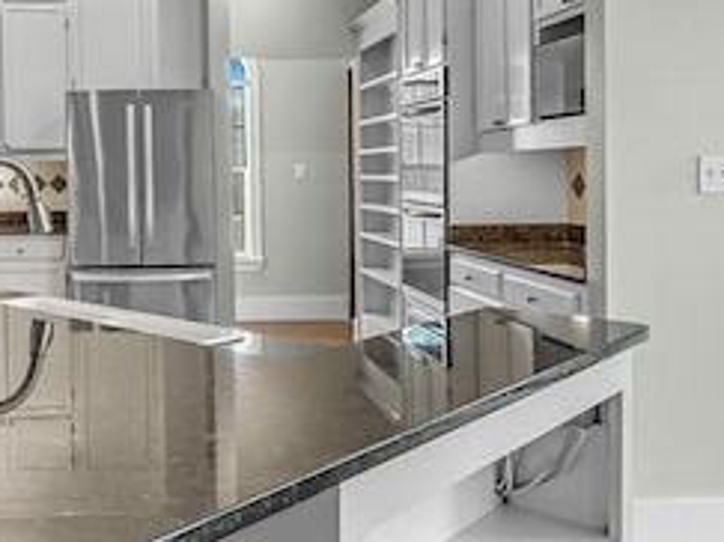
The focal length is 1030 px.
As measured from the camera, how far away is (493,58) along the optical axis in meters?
4.29

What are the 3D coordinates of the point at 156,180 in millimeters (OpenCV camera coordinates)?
(-1047, -460, 5141)

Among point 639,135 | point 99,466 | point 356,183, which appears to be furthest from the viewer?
point 356,183

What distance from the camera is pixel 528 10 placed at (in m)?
3.90

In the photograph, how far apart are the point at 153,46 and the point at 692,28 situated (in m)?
3.28

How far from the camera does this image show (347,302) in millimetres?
7705

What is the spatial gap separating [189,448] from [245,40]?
5571mm

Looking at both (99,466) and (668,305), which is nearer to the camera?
(99,466)

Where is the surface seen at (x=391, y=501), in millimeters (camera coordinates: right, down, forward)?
(23, 223, 1055)

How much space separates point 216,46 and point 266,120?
2224 mm

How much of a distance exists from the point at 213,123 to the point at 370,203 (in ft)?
4.29

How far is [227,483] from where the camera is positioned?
0.86 meters

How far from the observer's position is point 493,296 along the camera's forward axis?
3975 millimetres

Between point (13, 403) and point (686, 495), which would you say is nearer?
point (13, 403)

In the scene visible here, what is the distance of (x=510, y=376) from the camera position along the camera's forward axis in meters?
1.31

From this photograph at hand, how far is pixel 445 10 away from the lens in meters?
4.52

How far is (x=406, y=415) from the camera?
43.7 inches

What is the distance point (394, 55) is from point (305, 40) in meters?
0.98

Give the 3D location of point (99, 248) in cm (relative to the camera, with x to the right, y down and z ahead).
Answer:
(-133, -11, 509)

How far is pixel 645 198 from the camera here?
3146 mm

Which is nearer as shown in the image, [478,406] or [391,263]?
[478,406]

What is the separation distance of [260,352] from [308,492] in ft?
2.01

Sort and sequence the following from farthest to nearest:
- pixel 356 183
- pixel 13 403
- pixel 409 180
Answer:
1. pixel 356 183
2. pixel 409 180
3. pixel 13 403
